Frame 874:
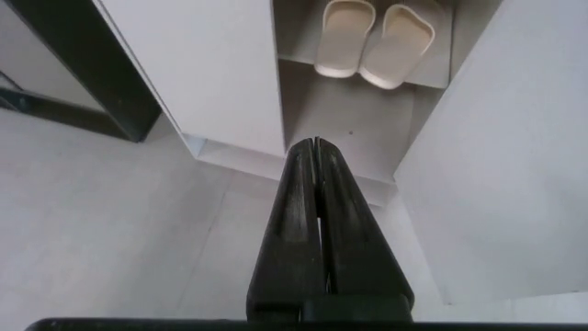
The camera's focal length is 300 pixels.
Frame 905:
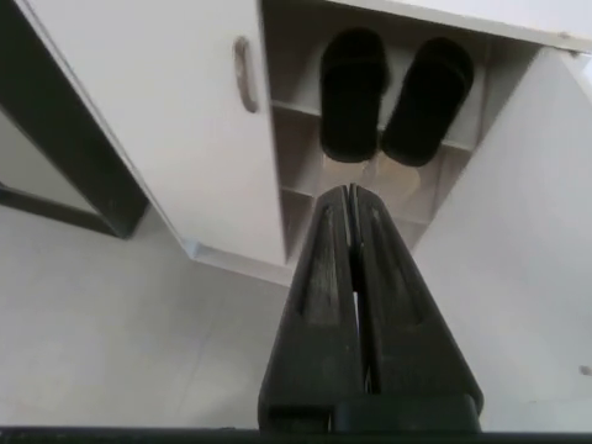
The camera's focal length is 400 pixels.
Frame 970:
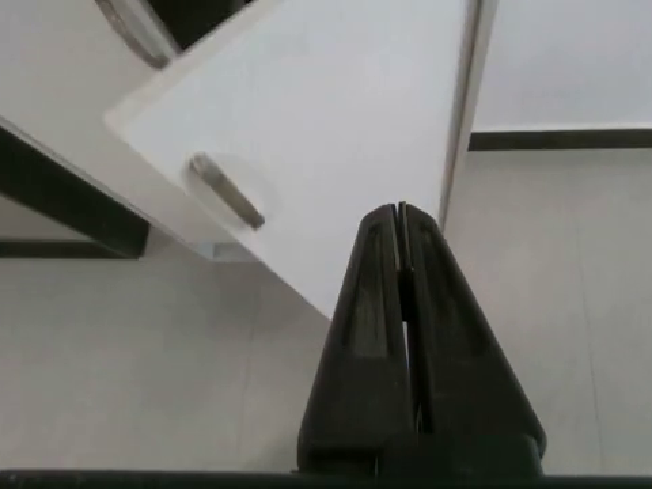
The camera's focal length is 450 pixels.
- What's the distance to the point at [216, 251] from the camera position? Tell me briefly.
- It's about 1077 mm away.
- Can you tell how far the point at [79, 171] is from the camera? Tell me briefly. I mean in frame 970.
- 732 mm or so.
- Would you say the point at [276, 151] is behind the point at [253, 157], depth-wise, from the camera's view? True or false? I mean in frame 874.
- False
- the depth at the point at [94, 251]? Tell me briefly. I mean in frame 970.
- That's 1172 mm.
